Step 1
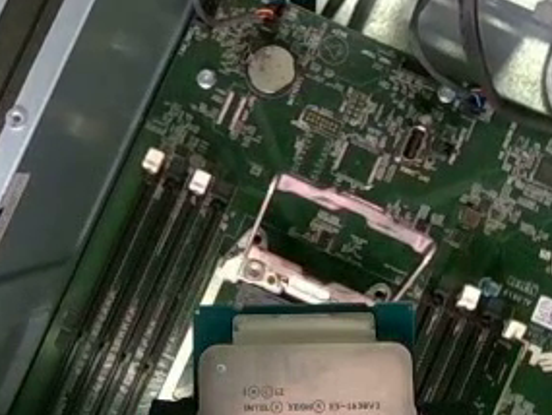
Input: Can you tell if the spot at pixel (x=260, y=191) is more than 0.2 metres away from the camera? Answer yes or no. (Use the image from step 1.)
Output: Yes
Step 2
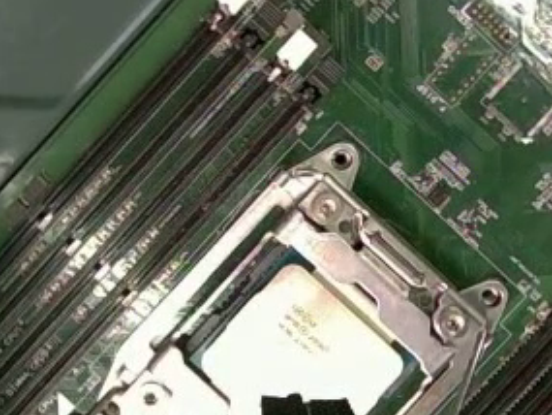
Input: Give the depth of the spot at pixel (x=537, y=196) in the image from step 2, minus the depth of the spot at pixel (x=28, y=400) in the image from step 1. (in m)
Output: -0.11
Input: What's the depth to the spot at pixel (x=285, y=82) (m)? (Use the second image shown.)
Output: 0.20
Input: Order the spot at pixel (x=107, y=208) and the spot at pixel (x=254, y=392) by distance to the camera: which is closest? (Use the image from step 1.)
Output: spot at pixel (x=254, y=392)
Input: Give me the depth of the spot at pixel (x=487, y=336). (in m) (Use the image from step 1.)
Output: 0.32
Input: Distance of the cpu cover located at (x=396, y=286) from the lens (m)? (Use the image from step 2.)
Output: 0.21
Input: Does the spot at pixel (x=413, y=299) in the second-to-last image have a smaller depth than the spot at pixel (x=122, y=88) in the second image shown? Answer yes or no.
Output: No
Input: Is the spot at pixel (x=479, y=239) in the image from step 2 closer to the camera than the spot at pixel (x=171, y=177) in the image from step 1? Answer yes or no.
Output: Yes
